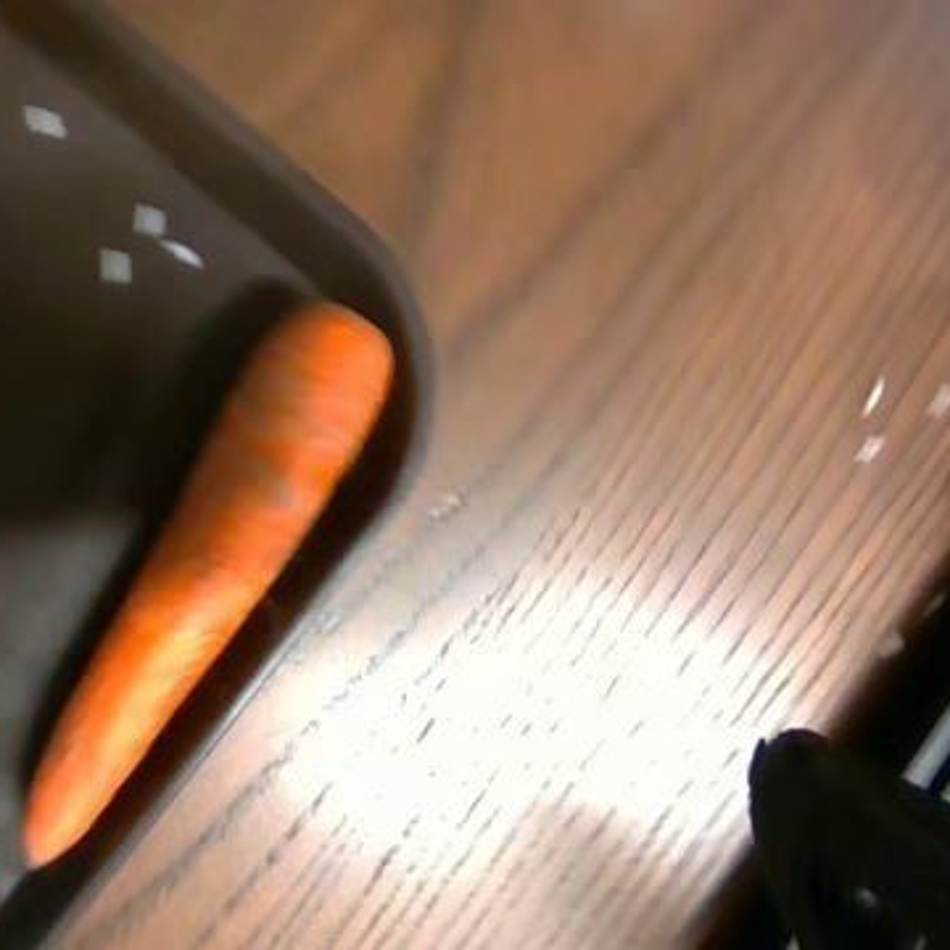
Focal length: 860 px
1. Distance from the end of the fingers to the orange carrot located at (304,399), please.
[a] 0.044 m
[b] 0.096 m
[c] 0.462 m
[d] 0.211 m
[b] 0.096 m
